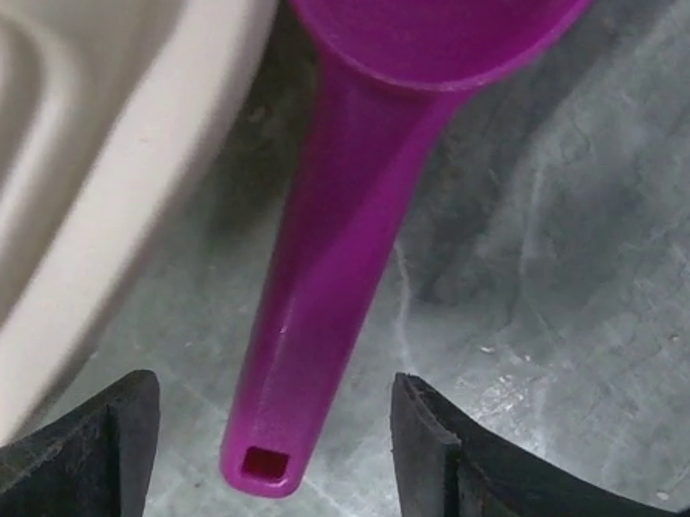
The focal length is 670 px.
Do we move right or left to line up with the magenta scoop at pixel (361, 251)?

Right.

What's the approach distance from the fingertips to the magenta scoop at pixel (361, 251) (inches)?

Roughly 0.5 in.

